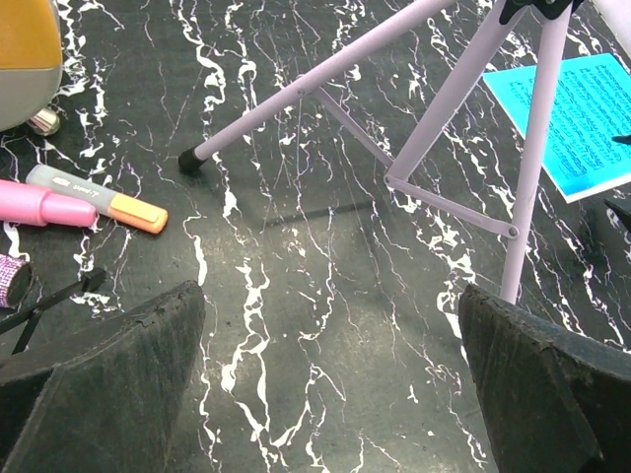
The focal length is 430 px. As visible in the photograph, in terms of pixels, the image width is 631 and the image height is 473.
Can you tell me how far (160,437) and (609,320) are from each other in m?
0.502

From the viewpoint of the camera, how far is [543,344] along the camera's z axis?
0.288 ft

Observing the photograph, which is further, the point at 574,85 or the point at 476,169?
the point at 574,85

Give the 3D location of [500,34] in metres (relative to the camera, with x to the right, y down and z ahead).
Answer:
(0.108, -0.118, 0.243)

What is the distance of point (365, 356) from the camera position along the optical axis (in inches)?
14.84

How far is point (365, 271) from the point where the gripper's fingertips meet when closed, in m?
0.270

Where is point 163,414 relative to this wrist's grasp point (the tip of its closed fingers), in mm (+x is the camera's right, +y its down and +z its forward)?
(-47, 29, -33)

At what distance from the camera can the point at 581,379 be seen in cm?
7.3

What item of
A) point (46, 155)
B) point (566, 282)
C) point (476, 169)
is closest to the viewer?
point (46, 155)

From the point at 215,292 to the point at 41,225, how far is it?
0.148 metres

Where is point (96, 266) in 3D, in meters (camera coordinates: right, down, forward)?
(-0.182, 0.025, 0.363)

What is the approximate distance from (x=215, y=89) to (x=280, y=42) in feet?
0.381

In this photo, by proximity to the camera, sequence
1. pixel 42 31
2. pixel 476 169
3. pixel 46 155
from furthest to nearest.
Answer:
pixel 476 169
pixel 46 155
pixel 42 31

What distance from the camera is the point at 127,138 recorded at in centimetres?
42.2

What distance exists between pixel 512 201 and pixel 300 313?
0.971 ft

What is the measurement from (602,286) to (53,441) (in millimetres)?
550

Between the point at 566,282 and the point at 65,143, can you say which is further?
the point at 566,282

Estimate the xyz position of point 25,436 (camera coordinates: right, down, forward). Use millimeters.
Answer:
(-44, 30, 66)

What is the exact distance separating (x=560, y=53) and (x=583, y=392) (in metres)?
0.231

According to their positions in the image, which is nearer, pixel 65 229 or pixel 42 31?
pixel 42 31

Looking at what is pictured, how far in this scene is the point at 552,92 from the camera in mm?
243

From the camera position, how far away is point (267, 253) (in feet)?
1.314

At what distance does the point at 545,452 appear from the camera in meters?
0.085

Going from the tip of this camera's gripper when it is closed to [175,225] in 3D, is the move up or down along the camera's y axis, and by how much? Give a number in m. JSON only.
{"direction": "up", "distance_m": 0.029}

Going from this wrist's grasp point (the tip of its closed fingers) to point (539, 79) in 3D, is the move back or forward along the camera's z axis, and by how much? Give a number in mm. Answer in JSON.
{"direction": "forward", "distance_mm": 92}

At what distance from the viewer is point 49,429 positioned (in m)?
0.071

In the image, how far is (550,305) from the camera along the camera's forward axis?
1.457ft
